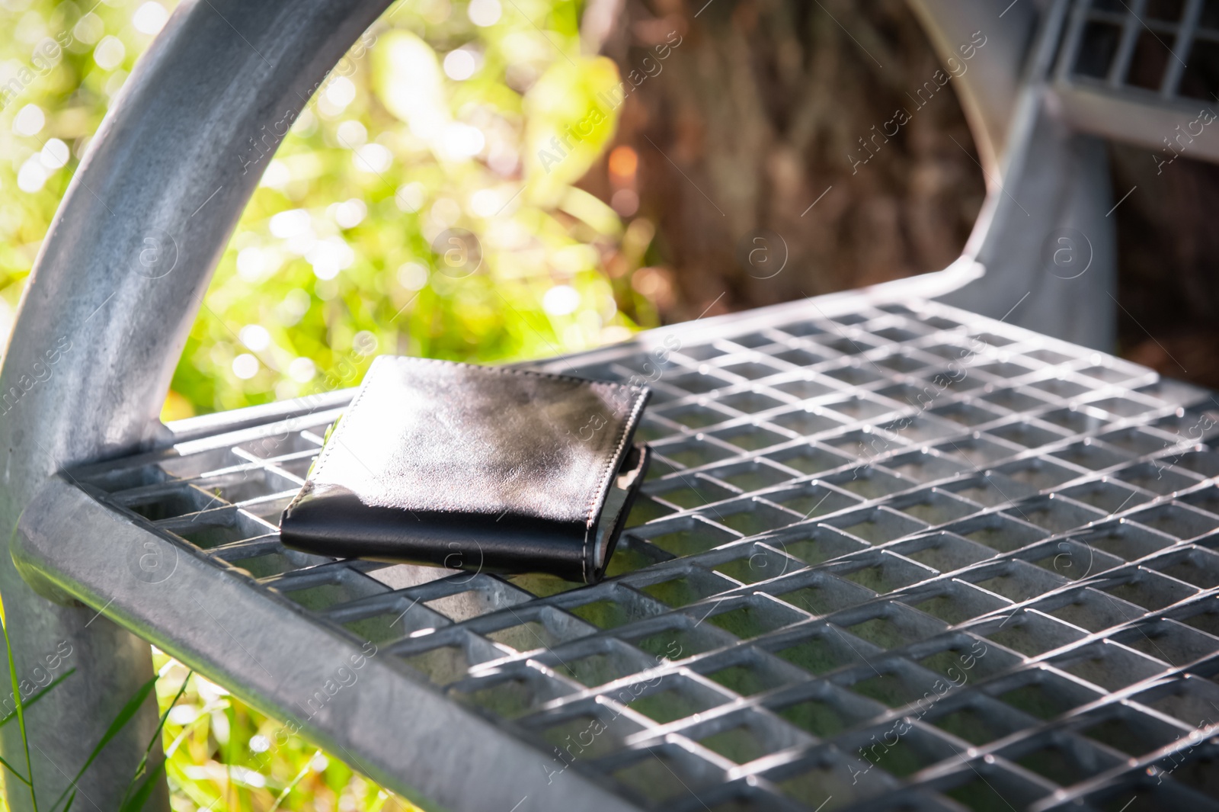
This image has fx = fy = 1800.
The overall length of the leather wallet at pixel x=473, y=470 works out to 110 millimetres.
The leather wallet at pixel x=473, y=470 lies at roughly 579 millimetres from the camera.
